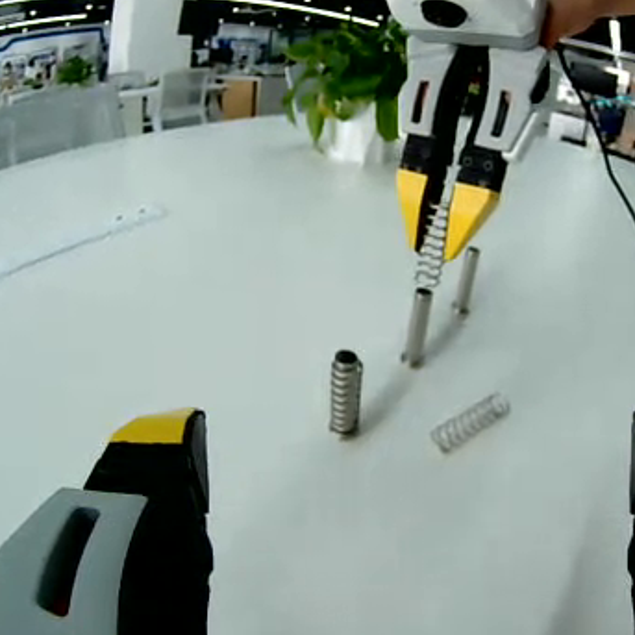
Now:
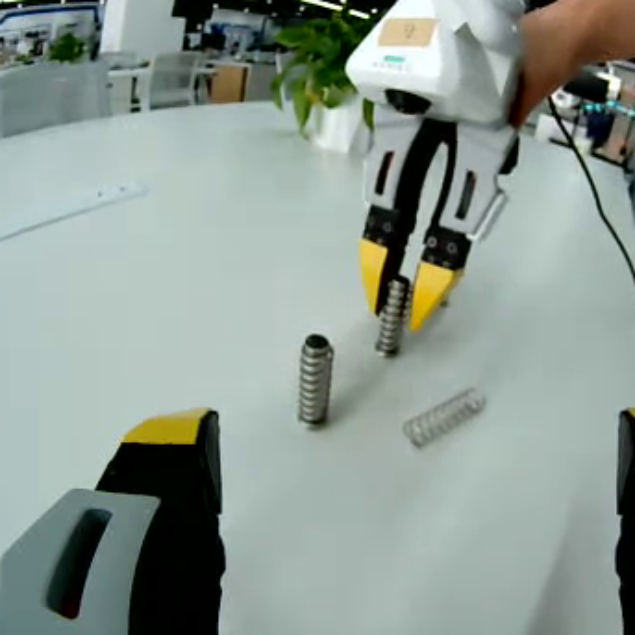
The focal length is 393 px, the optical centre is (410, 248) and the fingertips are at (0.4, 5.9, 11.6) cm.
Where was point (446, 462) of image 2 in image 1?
[471, 466]
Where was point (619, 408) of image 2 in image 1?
out of view
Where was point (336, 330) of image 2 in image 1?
[364, 347]
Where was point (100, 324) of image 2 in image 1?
[128, 348]
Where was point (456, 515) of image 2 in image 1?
[482, 517]
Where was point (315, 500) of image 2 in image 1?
[348, 508]
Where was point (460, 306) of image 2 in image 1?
[483, 314]
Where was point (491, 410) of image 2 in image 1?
[516, 413]
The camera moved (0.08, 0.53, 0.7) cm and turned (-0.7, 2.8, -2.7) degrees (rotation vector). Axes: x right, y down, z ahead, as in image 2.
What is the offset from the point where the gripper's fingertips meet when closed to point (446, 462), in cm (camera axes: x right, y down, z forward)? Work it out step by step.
In image 1: (471, 466)
Lens distortion: too large to triangulate
Depth by eye ≈ 18.7 cm
Right of the camera ≈ 1.9 cm
Down from the camera ≈ 11.4 cm
Offset = (right, down, depth) − fingertips = (1.9, 11.4, 18.7) − (0.4, 5.9, 11.6) = (1.5, 5.5, 7.1) cm
Between the fingers? no
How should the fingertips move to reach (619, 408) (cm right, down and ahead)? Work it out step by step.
In image 1: out of view, so can't triangulate
Depth by eye ≈ 24.2 cm
Right of the camera ≈ 15.3 cm
Down from the camera ≈ 11.7 cm
Offset = (right, down, depth) − fingertips = (15.3, 11.7, 24.2) − (0.4, 5.9, 11.6) = (14.9, 5.8, 12.6) cm
Between the fingers? no
